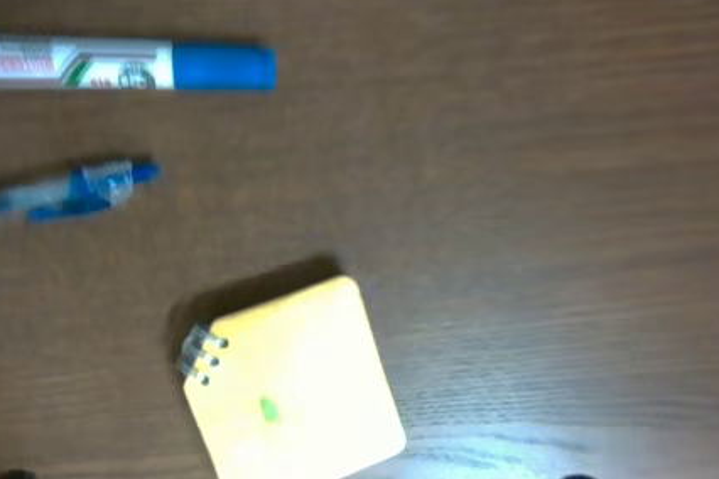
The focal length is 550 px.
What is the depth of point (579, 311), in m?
0.251
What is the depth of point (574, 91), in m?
0.235
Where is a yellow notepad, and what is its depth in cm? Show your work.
Pixel: (289, 393)
Edges: (199, 428), (381, 365)
Size in pixels = √((381 − 199)² + (428 − 365)²) = 193 px
True size ≈ 7.9 cm
Distance = focal length × true size / size in pixels = 550 × 7.9 / 193 = 22.5 cm
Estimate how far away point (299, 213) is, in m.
0.230
